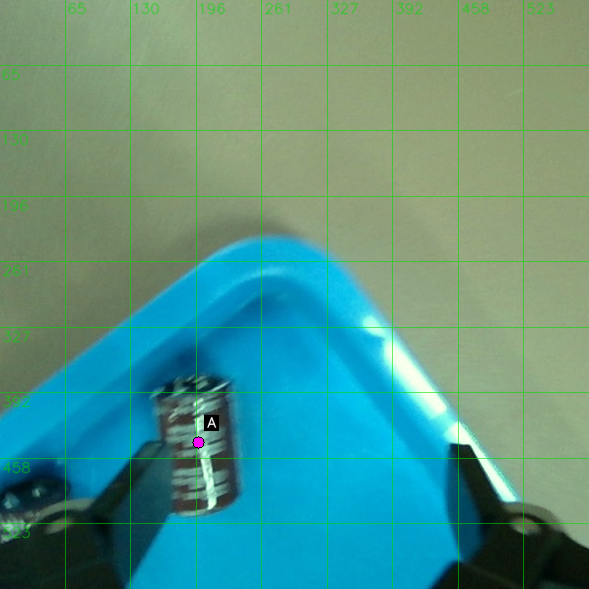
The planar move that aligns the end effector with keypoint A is 1.6 inches left and 0.2 inches up.
